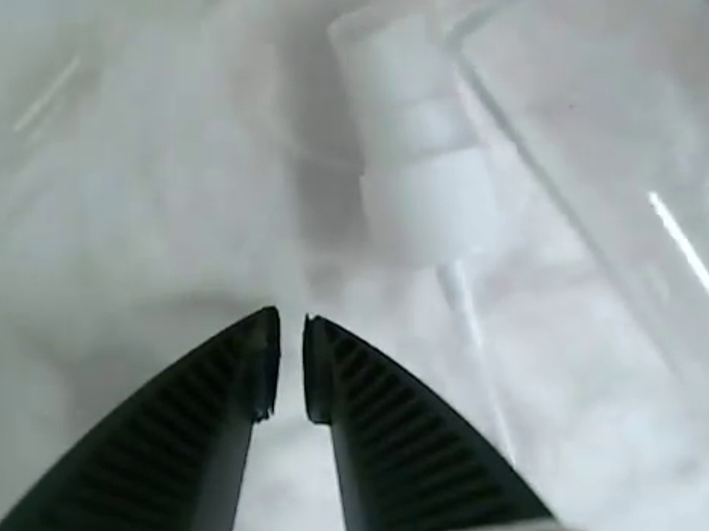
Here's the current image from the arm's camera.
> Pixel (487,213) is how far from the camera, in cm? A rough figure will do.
13 cm
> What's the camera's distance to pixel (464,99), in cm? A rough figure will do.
13 cm
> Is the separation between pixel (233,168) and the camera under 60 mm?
No
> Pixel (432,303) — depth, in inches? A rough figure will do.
5 in
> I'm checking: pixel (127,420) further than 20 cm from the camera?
No
